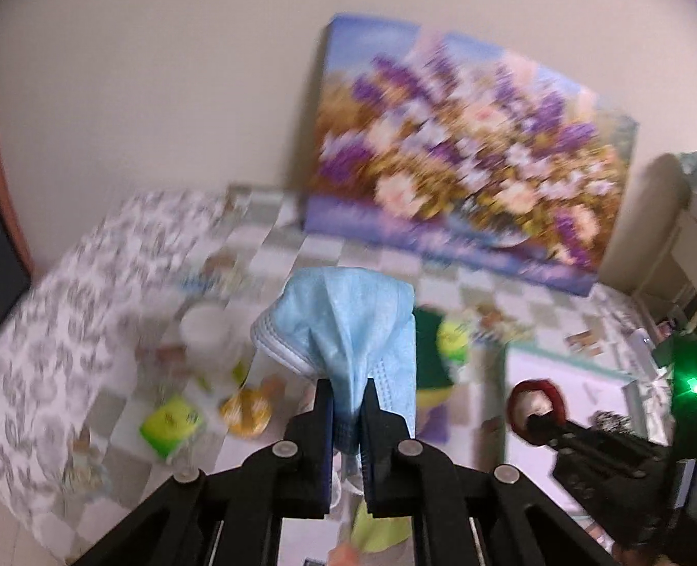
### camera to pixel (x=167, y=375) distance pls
12.7 in.

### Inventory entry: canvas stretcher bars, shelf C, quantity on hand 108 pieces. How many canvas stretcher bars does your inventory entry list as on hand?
108 pieces

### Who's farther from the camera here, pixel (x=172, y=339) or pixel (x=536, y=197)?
pixel (x=536, y=197)

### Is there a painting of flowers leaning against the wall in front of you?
Yes, a painting of flowers is leaning against the wall.

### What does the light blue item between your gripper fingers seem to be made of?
Thin non-woven fabric

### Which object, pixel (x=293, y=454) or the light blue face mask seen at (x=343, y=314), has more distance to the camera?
The light blue face mask seen at (x=343, y=314).

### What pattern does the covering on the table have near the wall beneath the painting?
It has a checkered pattern of light and grayish squares.

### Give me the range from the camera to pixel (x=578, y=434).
I'd say 6.5 in.

